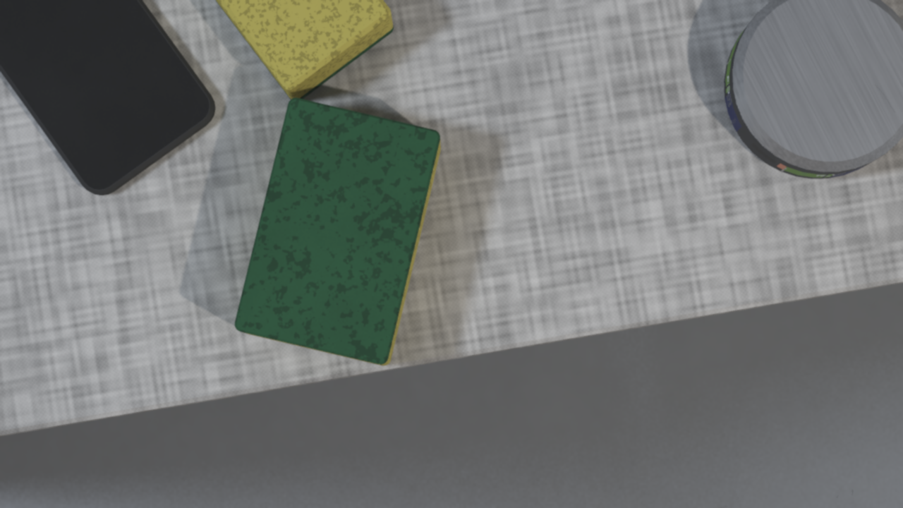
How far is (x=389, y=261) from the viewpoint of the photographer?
798 millimetres

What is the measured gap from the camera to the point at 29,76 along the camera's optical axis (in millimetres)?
836

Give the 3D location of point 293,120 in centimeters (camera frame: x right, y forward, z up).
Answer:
(-6.9, 80.2, 5.9)

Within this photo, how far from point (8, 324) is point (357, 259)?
0.555 ft

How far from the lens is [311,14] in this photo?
80.8 cm

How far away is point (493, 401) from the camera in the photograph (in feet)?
5.73

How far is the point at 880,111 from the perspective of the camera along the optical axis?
807 millimetres

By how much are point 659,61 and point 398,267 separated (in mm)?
160

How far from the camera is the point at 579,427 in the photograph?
1745mm

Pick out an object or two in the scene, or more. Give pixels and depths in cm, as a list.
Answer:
- can [817,85]: 80.8 cm

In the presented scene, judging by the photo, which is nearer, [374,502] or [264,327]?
[264,327]

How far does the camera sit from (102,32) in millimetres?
838

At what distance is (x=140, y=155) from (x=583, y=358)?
96.6 centimetres

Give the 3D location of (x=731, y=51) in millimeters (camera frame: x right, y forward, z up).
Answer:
(128, 833, 92)

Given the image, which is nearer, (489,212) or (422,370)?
(489,212)

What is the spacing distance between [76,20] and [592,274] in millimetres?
264

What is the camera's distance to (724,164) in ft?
2.76
